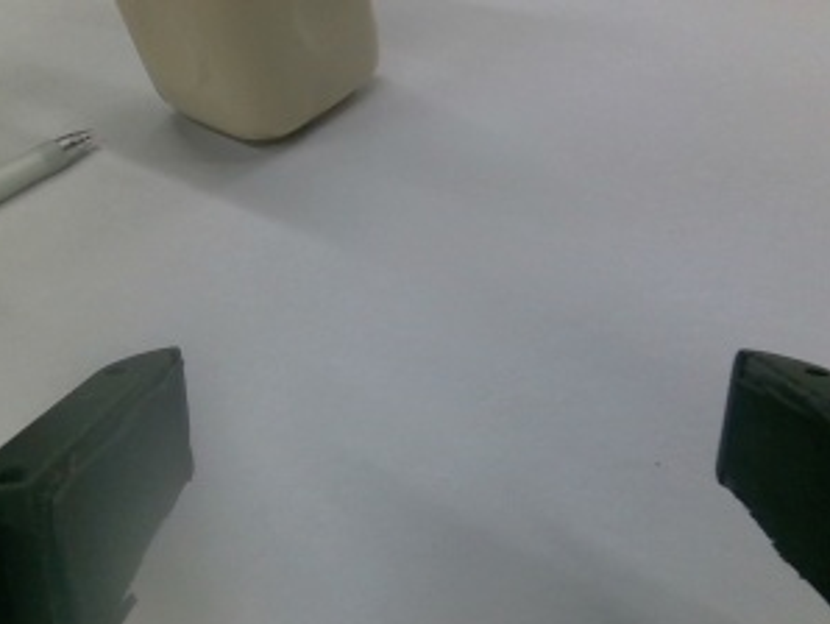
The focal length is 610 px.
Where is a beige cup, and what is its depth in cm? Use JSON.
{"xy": [252, 62], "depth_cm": 21.3}
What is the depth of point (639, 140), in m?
0.224
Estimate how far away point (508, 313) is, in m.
0.176
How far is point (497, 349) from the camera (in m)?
0.168
